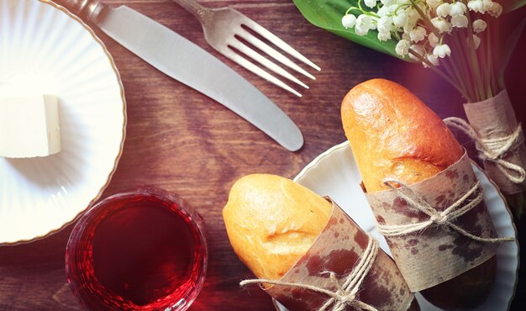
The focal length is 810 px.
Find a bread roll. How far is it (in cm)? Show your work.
Pixel: (273, 222)
Edges: (238, 255), (309, 190)
Size in pixels = sqrt((309 - 238)**2 + (255 - 190)**2) = 96 px
Physical size ~ 5.5 cm
Distance from the camera = focal length * physical size / size in pixels = 810 * 5.5 / 96 = 46.4 cm
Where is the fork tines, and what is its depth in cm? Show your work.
Pixel: (269, 51)
Edges: (234, 36), (314, 79)
Size in pixels = sqrt((314 - 234)**2 + (79 - 36)**2) = 91 px
Physical size ~ 5.8 cm
Distance from the camera = focal length * physical size / size in pixels = 810 * 5.8 / 91 = 51.6 cm
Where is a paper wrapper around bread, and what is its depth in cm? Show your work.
Pixel: (436, 241)
Edges: (419, 290), (465, 152)
Size in pixels = sqrt((465 - 419)**2 + (290 - 152)**2) = 145 px
Physical size ~ 8.2 cm
Distance from the camera = focal length * physical size / size in pixels = 810 * 8.2 / 145 = 45.8 cm
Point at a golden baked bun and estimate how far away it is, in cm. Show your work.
Pixel: (395, 134)
Edges: (345, 97), (443, 170)
Size in pixels = sqrt((443 - 345)**2 + (170 - 97)**2) = 122 px
Physical size ~ 6.9 cm
Distance from the camera = focal length * physical size / size in pixels = 810 * 6.9 / 122 = 45.8 cm
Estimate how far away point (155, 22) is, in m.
0.52
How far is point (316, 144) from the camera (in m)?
0.53
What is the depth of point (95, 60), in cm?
50.2
